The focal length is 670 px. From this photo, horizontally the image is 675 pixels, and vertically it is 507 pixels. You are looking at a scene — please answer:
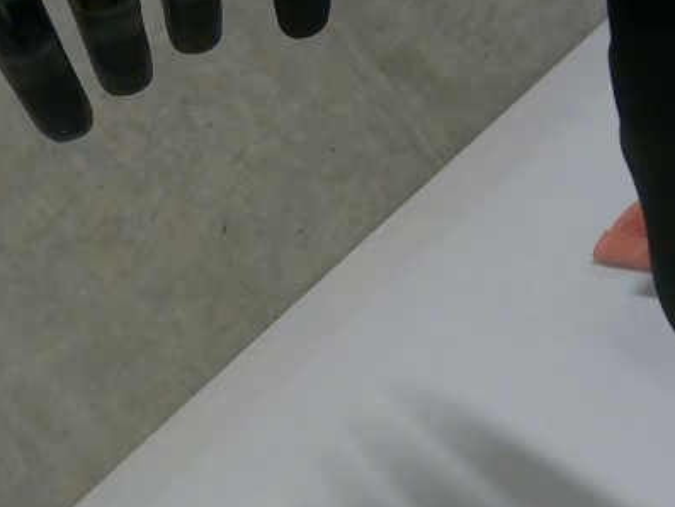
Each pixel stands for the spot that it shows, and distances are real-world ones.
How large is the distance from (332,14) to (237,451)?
424mm

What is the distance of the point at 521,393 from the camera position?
280 millimetres

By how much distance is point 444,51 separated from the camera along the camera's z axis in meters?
0.685

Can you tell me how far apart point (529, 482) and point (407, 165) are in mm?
480

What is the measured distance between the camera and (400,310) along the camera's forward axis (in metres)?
0.444

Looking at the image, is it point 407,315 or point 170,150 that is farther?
point 170,150

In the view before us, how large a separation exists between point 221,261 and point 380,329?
24.3cm

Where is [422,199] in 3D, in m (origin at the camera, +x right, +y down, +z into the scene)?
(0.080, -0.050, 0.640)

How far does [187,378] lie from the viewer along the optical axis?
637mm

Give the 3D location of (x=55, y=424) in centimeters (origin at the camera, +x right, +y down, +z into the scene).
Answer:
(-26.4, 16.0, 60.9)

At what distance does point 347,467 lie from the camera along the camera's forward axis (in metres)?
0.324

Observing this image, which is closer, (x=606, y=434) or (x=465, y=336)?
(x=606, y=434)

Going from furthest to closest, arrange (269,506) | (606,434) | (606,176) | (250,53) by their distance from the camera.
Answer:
(250,53) > (606,176) > (269,506) > (606,434)

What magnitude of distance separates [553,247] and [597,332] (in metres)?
0.098

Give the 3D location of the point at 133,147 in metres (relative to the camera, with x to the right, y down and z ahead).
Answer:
(-0.186, -0.097, 0.609)

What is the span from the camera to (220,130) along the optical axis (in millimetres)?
629

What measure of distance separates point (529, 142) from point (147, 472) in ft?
1.369

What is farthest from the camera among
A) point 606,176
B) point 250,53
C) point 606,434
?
point 250,53

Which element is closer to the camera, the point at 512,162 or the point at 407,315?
the point at 407,315

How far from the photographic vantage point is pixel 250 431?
45.1 cm

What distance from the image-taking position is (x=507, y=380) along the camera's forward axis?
295mm

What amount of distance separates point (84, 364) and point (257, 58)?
0.329 metres

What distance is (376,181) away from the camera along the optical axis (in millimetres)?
675
